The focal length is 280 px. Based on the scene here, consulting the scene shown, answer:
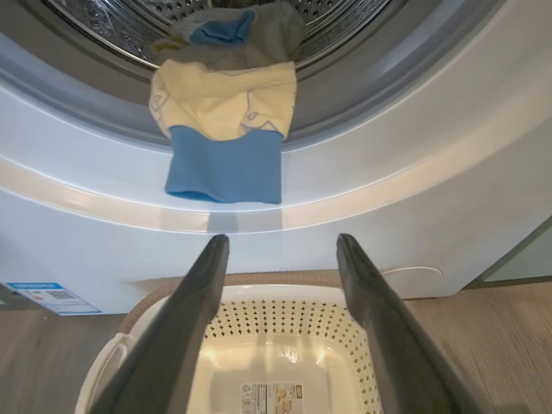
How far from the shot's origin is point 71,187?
0.228 meters

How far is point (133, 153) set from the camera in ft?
0.695

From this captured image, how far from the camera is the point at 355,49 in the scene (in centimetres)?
18.6

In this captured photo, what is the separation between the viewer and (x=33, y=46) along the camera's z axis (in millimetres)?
157

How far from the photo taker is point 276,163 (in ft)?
0.570

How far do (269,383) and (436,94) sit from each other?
15.20 inches

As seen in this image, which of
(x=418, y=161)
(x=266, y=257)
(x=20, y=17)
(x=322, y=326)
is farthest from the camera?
(x=322, y=326)

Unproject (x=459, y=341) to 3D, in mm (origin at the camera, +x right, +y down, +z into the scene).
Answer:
(273, 201, 406)

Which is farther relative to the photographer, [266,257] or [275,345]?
[275,345]

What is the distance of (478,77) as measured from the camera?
16.5cm

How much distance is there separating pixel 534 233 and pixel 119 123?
15.67 inches

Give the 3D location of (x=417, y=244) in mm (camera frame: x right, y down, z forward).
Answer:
(146, 39, 287)

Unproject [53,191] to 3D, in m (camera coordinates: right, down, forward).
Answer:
(-0.179, -0.012, 0.224)

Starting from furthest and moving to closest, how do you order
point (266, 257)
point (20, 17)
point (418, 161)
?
point (266, 257)
point (418, 161)
point (20, 17)

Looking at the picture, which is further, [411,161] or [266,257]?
[266,257]

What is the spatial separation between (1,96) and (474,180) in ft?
1.106

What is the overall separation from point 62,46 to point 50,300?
386mm

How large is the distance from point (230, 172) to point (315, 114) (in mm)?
72

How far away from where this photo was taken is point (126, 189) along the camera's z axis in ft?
0.781

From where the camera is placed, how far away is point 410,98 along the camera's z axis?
0.589 ft

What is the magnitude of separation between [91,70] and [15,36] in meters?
0.041

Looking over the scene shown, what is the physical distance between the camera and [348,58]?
0.613ft

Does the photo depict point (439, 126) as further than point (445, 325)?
No
